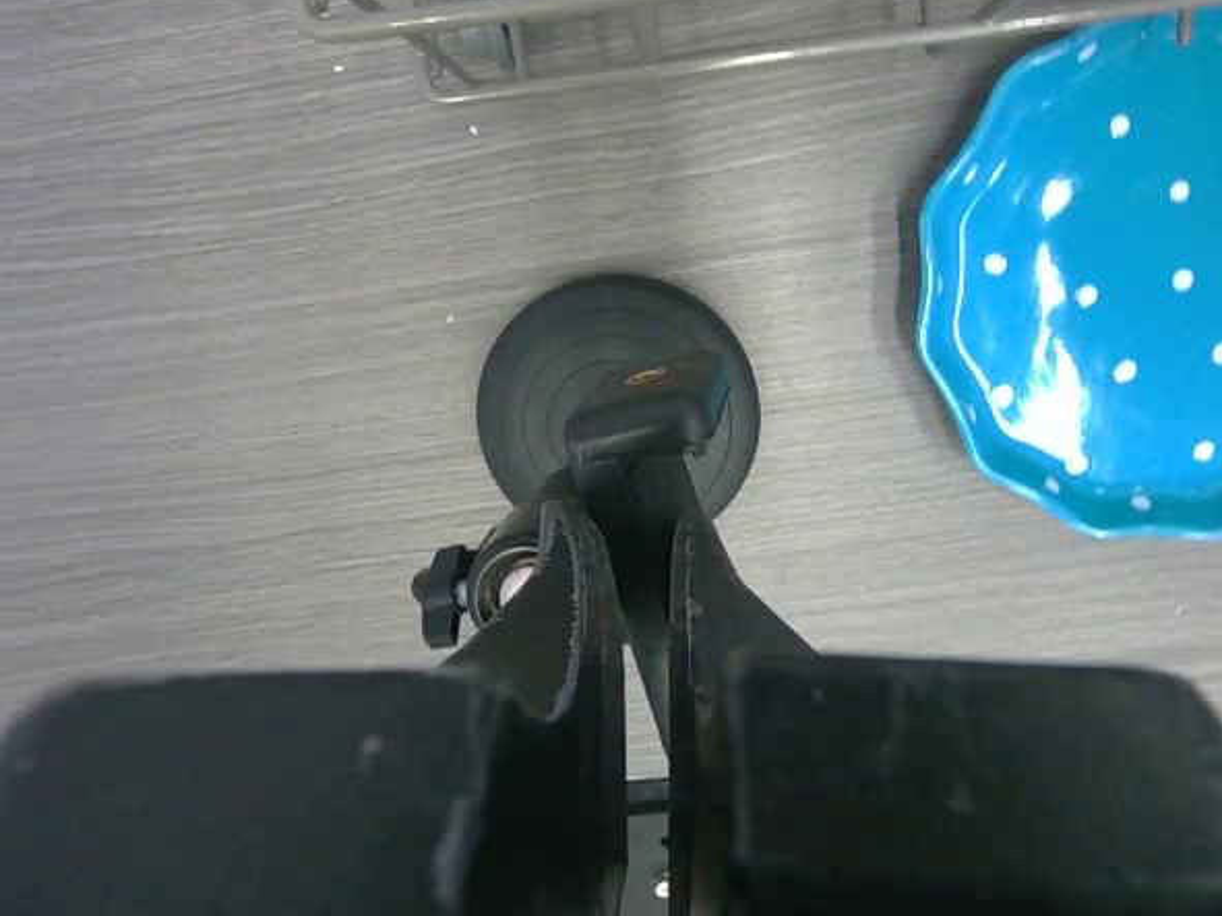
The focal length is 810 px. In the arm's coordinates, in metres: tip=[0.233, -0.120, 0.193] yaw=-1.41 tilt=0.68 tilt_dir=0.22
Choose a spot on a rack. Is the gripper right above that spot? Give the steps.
Rack: pixel (466, 17)
Spot straight below the gripper: (668, 383)
Error right in the image: about -0.034 m
Error up in the image: about 0.091 m
Image right, in the arm's axes = (cos(yaw), sin(yaw)) = (cos(-1.41), sin(-1.41)) = (0.160, -0.987)
Image up, in the arm's axes = (-sin(yaw), cos(yaw)) = (0.987, 0.160)
Move = error right * image right + error up * image up = -0.034 * (0.160, -0.987) + 0.091 * (0.987, 0.160) = (0.084, 0.048) m
New position = tip + move = (0.233, -0.120) + (0.084, 0.048) = (0.317, -0.072) m
Distance to move = sqrt(0.084^2 + 0.048^2) = 0.097 m
Lined up (within 0.02 m)? 0.097 >= 0.02, so no
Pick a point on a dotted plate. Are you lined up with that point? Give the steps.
Dotted plate: pixel (1123, 307)
Spot straight below the gripper: (668, 383)
Error right in the image: about 0.171 m
Error up in the image: about 0.032 m
Image right, in the arm's axes = (cos(yaw), sin(yaw)) = (cos(-1.41), sin(-1.41)) = (0.160, -0.987)
Image up, in the arm's axes = (-sin(yaw), cos(yaw)) = (0.987, 0.160)
Move = error right * image right + error up * image up = 0.171 * (0.160, -0.987) + 0.032 * (0.987, 0.160) = (0.059, -0.164) m
New position = tip + move = (0.233, -0.120) + (0.059, -0.164) = (0.292, -0.284) m
Distance to move = sqrt(0.059^2 + (-0.164)^2) = 0.174 m
Lined up (within 0.02 m)? 0.174 >= 0.02, so no
